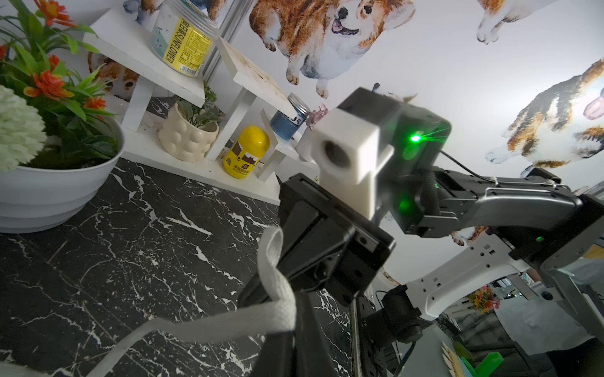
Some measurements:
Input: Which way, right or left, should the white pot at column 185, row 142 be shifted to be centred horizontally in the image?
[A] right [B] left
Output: A
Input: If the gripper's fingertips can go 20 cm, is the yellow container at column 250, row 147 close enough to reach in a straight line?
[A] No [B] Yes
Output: A
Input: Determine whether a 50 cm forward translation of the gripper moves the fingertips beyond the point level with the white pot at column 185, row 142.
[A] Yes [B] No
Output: A
